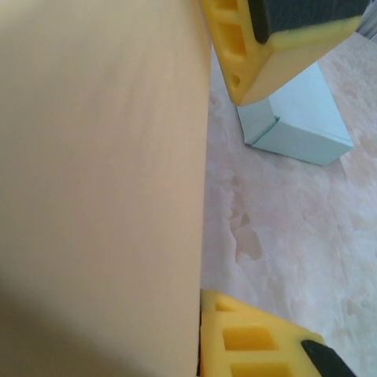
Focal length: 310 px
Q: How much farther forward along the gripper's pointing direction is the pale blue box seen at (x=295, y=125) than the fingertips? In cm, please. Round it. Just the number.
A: 21
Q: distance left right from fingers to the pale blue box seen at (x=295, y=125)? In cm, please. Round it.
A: 10 right
